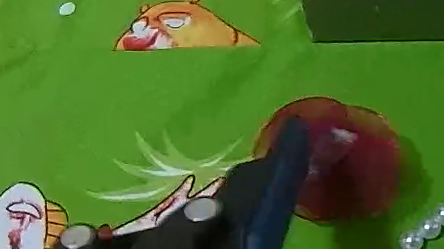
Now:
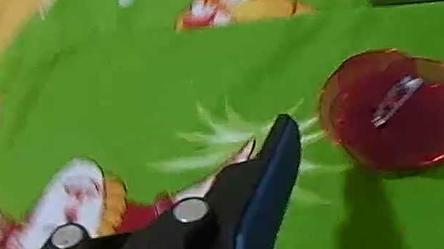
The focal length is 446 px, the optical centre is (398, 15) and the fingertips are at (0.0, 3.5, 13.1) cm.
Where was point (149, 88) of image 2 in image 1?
[88, 112]
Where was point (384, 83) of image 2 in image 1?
[320, 131]
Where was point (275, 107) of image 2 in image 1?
[214, 146]
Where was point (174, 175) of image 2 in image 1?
[116, 207]
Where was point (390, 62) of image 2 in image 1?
[327, 110]
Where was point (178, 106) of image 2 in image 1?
[117, 134]
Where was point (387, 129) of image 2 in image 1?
[320, 180]
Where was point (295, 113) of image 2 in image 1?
[234, 150]
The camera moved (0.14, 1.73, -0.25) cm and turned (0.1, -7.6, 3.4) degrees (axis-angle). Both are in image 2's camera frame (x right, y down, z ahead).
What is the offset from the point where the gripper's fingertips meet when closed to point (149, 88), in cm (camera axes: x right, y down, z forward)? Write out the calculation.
Match in image 1: (88, 112)
Lens distortion: too large to triangulate
Depth by eye ~ 17.7 cm
Right of the camera ~ -11.3 cm
Down from the camera ~ 3.3 cm
Offset = (right, down, depth) - fingertips = (-11.3, 3.3, 17.7) - (0.0, 3.5, 13.1) = (-11.3, -0.2, 4.6) cm
Would closing now pinch that exact spot? no
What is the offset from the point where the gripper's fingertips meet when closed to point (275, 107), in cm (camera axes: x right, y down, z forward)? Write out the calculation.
Match in image 1: (214, 146)
Lens distortion: too large to triangulate
Depth by eye ~ 16.4 cm
Right of the camera ~ -4.7 cm
Down from the camera ~ 3.5 cm
Offset = (right, down, depth) - fingertips = (-4.7, 3.5, 16.4) - (0.0, 3.5, 13.1) = (-4.7, 0.0, 3.3) cm
Would closing now pinch that exact spot? no
